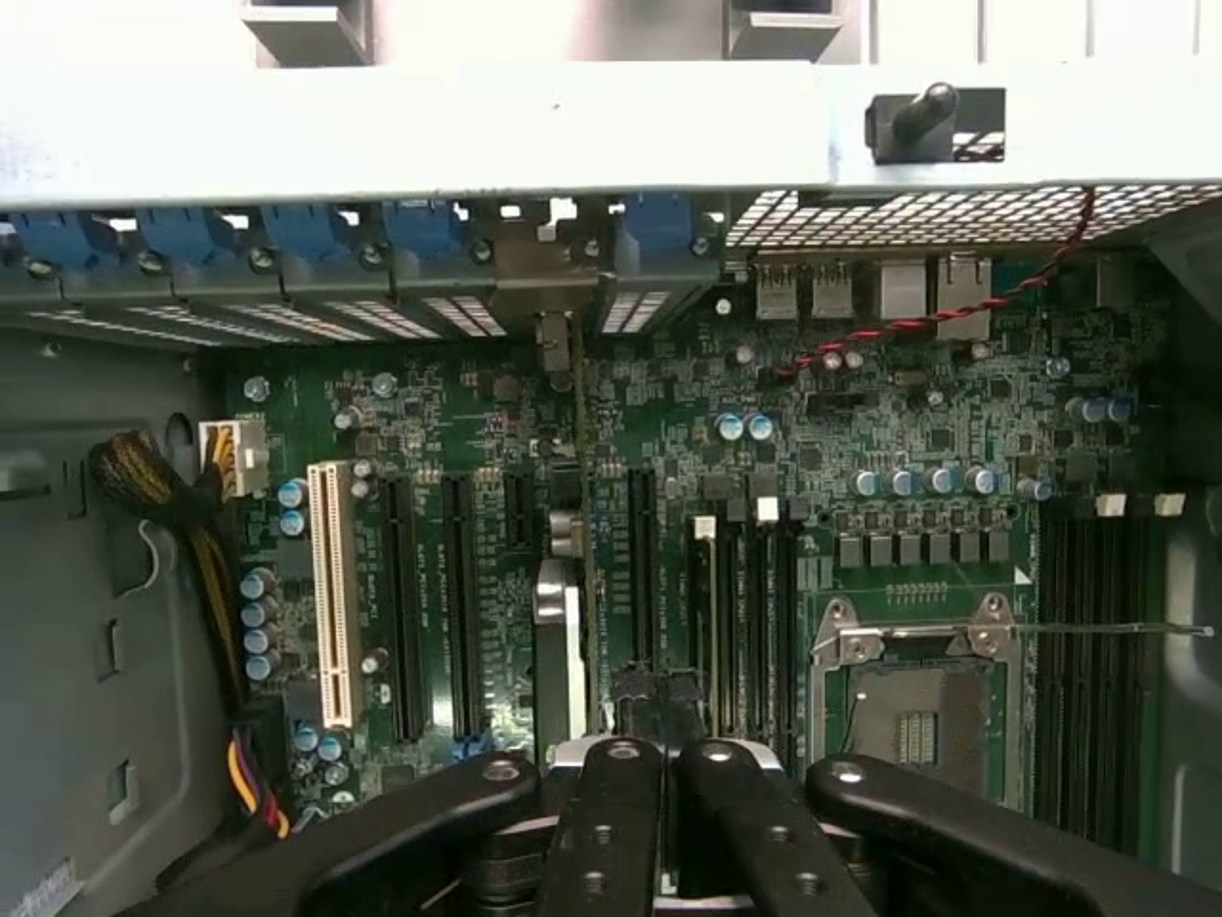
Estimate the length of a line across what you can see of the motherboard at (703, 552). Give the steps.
Actual size ≈ 27.0 cm
Endpoints: (247, 575), (1041, 536)
Size in pixels = √((1041 − 247)² + (575 − 536)²) = 795 px
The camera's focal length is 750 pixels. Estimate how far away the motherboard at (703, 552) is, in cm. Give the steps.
Depth = focal length × actual size / size in pixels = 750 × 27.0 / 795 = 25.5 cm
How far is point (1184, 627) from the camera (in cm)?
26.2
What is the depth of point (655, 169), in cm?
10.0
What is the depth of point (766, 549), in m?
0.25
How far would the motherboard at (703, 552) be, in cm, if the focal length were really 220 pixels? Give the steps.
Depth = focal length × actual size / size in pixels = 220 × 27.0 / 795 = 7.5 cm
